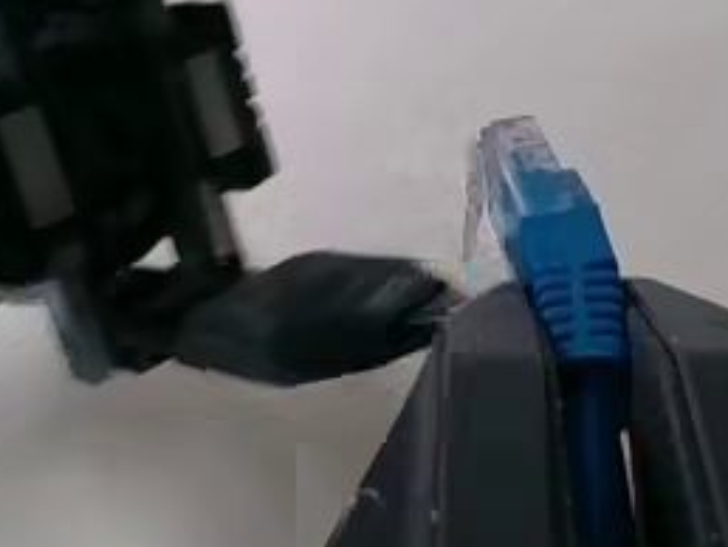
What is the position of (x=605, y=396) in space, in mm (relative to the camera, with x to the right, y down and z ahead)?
(18, 9, 84)

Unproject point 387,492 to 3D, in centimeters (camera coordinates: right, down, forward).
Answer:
(0.2, 1.4, 7.1)

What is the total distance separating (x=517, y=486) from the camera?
6.7cm

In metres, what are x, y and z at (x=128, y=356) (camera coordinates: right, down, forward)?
(-0.044, 0.015, 0.215)

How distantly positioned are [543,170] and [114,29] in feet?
0.389

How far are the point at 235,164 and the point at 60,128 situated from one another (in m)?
0.035

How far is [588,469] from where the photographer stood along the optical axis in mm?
81

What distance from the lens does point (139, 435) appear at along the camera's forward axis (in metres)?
0.310

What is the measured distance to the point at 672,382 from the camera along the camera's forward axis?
7.5cm

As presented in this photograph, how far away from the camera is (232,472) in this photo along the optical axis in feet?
0.930

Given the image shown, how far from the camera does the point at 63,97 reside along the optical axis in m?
0.202

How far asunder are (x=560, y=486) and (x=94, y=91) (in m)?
0.157

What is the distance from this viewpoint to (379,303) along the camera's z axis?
0.563 ft

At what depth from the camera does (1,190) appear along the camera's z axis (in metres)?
0.200

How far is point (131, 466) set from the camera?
0.305 meters
